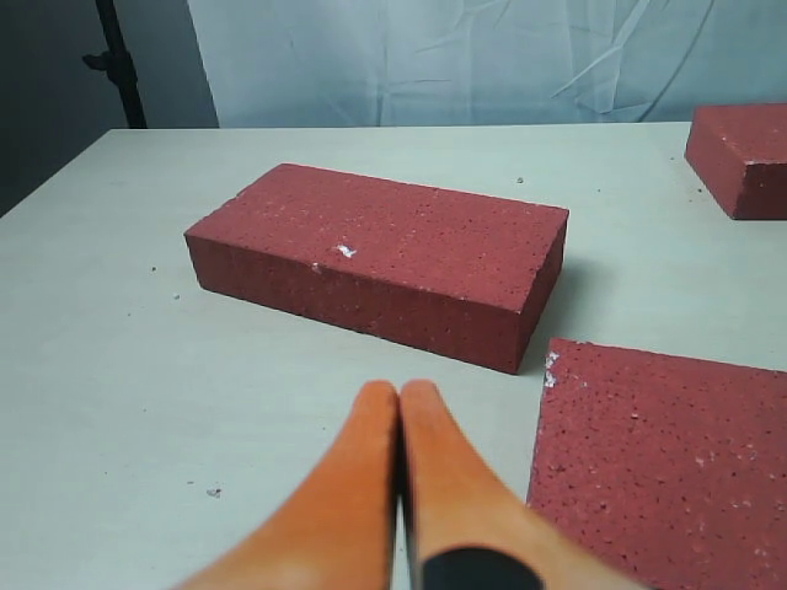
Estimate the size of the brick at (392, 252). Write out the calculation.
True size ≈ 24.2 cm
Opposite edges: (223, 206), (549, 295)
Size in the image = √((549 − 223)² + (295 − 206)²) = 338 px
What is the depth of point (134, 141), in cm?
68.6
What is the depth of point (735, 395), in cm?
27.0
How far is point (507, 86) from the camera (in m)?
0.68
